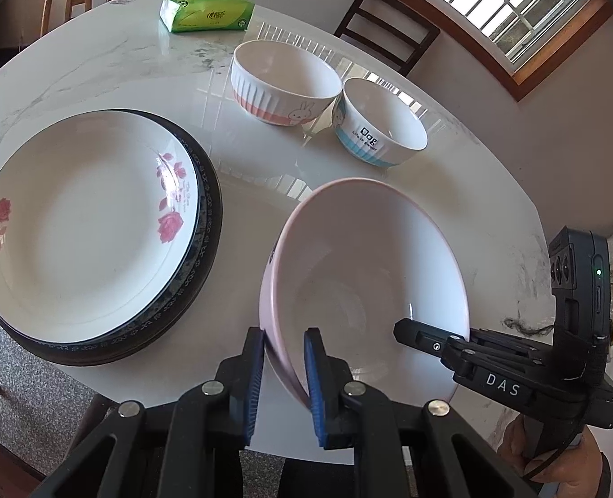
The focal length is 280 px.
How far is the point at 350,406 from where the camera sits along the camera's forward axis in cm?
6.9

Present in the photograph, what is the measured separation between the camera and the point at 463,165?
444mm

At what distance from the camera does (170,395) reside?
0.140m

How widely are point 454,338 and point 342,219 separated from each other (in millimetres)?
106

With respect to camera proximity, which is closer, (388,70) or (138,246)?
(138,246)

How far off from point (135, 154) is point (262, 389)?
0.625ft

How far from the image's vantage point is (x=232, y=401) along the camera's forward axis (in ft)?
0.228

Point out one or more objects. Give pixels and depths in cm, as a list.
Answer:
- dark-rimmed plate (209,216): 16.1 cm
- white marble table (107,63): 21.3 cm
- blue-banded bowl (382,121): 30.8 cm
- large pink bowl (372,275): 19.8 cm
- rose-patterned white plate (85,225): 14.2 cm
- rabbit bowl (282,81): 27.2 cm

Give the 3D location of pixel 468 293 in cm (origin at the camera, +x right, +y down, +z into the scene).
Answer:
(20.4, 5.3, 30.1)

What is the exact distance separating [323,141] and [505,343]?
26.1cm

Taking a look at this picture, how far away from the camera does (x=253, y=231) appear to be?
209mm

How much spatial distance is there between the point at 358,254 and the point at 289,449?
0.149m

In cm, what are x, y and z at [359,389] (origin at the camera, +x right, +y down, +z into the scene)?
(1.6, 4.2, 7.4)

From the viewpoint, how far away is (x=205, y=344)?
16.2cm

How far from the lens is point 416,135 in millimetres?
285

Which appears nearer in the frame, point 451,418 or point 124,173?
point 451,418

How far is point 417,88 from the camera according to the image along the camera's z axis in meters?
0.518
